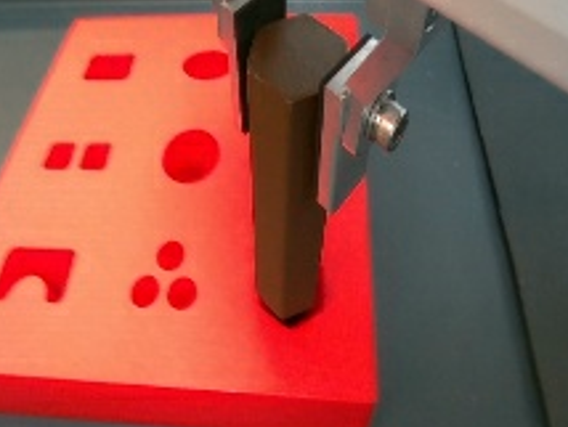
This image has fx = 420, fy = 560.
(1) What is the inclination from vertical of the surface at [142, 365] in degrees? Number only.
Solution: 90
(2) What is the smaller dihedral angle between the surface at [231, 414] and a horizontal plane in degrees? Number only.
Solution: 90
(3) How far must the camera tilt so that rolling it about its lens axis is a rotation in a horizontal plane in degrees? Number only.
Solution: 39
